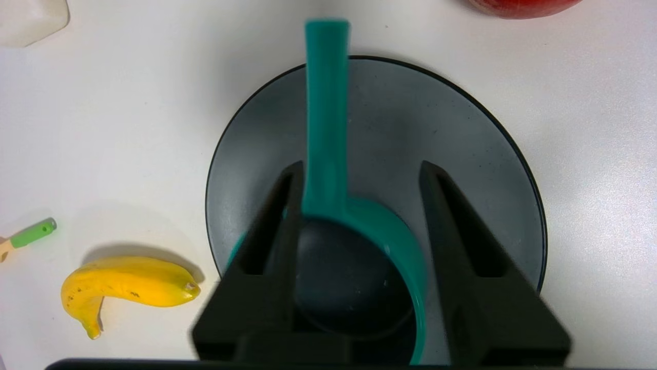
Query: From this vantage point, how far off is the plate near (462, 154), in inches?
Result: 8 inches
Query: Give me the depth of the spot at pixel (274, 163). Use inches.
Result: 10 inches
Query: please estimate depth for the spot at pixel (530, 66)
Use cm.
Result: 19 centimetres
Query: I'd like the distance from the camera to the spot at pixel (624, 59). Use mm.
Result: 173 millimetres
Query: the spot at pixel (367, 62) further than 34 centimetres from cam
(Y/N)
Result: N
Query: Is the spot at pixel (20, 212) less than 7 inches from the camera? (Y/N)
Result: N
